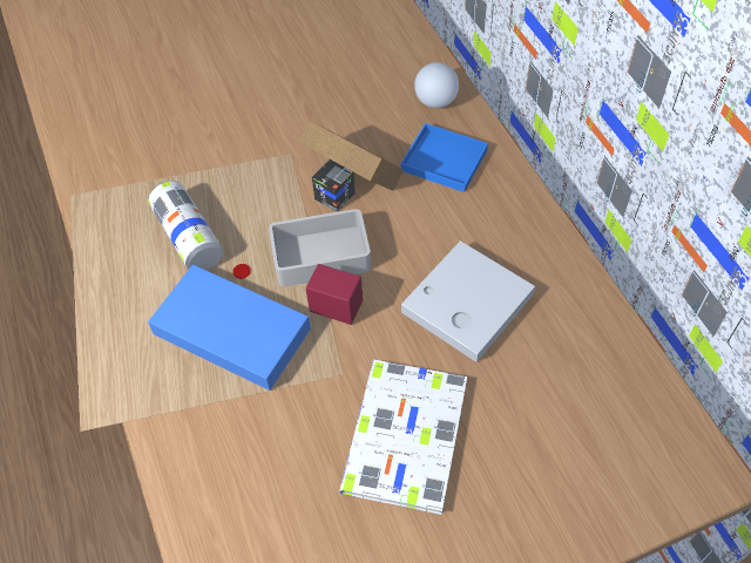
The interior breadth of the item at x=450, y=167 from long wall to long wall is 8 centimetres.
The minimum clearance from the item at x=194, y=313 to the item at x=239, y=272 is 2 centimetres.
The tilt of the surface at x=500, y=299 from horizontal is 0 deg.
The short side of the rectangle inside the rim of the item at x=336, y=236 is 7 centimetres.
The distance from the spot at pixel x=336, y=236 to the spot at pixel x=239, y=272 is 14 centimetres.
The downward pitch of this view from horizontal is 56 deg.
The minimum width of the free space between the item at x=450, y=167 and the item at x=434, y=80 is 3 centimetres.
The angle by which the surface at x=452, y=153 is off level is 0 deg.
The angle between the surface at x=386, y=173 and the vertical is 0 deg.
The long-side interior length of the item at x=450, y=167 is 9 centimetres.
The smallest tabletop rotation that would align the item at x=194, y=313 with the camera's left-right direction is 28 deg.
